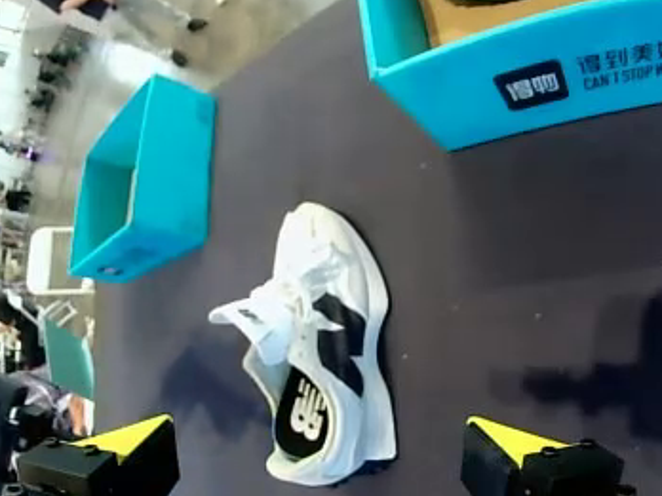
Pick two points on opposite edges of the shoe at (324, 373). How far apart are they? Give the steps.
Actual size ≈ 24.1 cm
Endpoints: (275, 245), (361, 467)
Apparent size = √((361 − 275)² + (467 − 245)²) = 238 px
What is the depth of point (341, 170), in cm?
46.5
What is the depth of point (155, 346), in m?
0.71
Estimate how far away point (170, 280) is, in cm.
70.0
